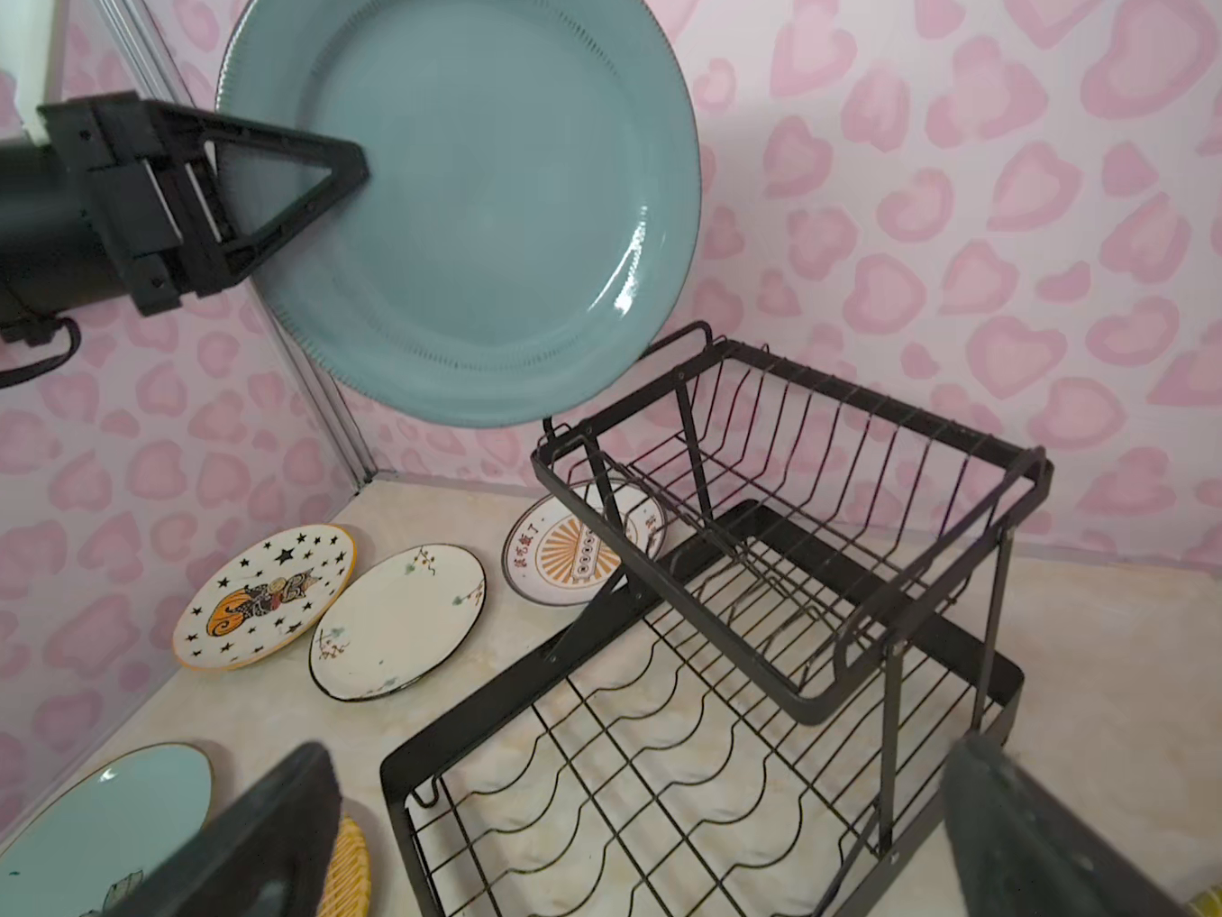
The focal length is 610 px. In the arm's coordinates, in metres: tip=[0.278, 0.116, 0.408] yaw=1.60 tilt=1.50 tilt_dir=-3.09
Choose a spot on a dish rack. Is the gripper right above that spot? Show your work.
Dish rack: at (672, 795)
Going straight down, the gripper lands: below the image
Error right in the image: about -0.046 m
Error up in the image: about 0.205 m
Image right, in the arm's axes = (cos(yaw), sin(yaw)) = (cos(1.60), sin(1.60)) = (-0.029, 1.000)
Image up, in the arm's axes = (-sin(yaw), cos(yaw)) = (-1.000, -0.029)
Move = error right * image right + error up * image up = -0.046 * (-0.029, 1.000) + 0.205 * (-1.000, -0.029) = (-0.204, -0.052) m
Goal = tip + move = (0.278, 0.116) + (-0.204, -0.052) = (0.074, 0.064) m
Length of the move = sqrt((-0.204)^2 + (-0.052)^2) = 0.211 m
Lined up (within 0.02 m)? 0.211 >= 0.02, so no
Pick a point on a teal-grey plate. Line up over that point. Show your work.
Teal-grey plate: at (438, 32)
Going straight down, the gripper lands: below the image
Error right in the image: about -0.066 m
Error up in the image: about 0.273 m
Image right, in the arm's axes = (cos(yaw), sin(yaw)) = (cos(1.60), sin(1.60)) = (-0.029, 1.000)
Image up, in the arm's axes = (-sin(yaw), cos(yaw)) = (-1.000, -0.029)
Move = error right * image right + error up * image up = -0.066 * (-0.029, 1.000) + 0.273 * (-1.000, -0.029) = (-0.271, -0.074) m
Goal = tip + move = (0.278, 0.116) + (-0.271, -0.074) = (0.007, 0.042) m
Length of the move = sqrt((-0.271)^2 + (-0.074)^2) = 0.281 m
Lined up before moving (within 0.02 m)? 0.281 >= 0.02, so no
